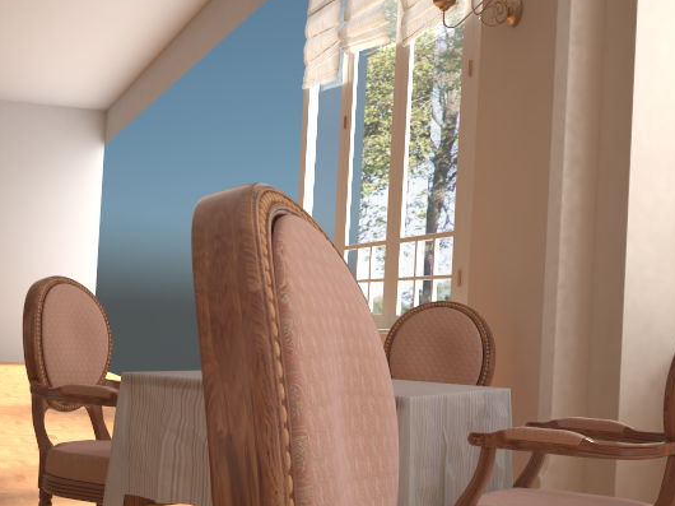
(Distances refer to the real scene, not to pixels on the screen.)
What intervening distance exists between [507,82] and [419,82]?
6.62 ft

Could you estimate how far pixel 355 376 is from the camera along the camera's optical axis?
0.90 m

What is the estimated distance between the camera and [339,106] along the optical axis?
283 inches

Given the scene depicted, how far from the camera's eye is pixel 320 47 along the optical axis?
24.3 feet

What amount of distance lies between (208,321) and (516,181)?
3.31 m

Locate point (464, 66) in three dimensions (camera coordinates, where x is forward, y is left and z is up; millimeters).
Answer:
(5529, -603, 892)

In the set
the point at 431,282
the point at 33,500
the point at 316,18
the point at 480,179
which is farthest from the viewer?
the point at 316,18

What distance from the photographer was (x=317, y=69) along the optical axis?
24.4 feet

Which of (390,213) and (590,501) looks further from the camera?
(390,213)

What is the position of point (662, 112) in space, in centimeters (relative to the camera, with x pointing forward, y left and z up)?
(364, -101, 44)

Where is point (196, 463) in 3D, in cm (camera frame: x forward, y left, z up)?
(270, 34, -51)

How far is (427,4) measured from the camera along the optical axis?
5871mm

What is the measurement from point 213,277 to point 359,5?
6188 millimetres

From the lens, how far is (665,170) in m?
3.63

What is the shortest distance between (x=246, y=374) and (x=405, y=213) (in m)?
5.42

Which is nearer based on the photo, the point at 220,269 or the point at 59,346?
the point at 220,269

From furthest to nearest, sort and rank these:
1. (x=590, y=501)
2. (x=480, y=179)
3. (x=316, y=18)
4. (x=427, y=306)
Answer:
(x=316, y=18), (x=480, y=179), (x=427, y=306), (x=590, y=501)

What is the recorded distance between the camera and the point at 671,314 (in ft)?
11.9

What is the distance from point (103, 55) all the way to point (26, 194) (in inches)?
160

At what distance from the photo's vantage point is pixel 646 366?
141 inches

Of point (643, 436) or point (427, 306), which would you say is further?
point (427, 306)

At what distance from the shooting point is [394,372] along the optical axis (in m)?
3.85

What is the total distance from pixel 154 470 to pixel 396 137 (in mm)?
3773
